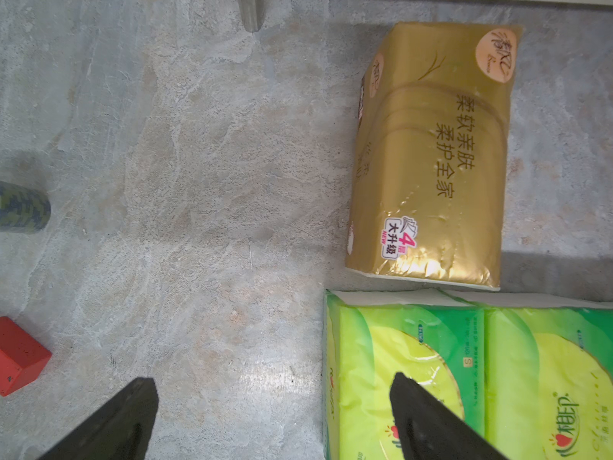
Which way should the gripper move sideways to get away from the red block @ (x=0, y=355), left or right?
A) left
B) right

B) right

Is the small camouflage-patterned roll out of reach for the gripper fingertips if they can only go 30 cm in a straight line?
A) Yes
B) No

B) No

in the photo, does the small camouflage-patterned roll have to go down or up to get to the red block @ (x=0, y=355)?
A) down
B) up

A) down

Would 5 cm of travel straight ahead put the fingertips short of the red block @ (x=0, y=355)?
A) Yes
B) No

A) Yes

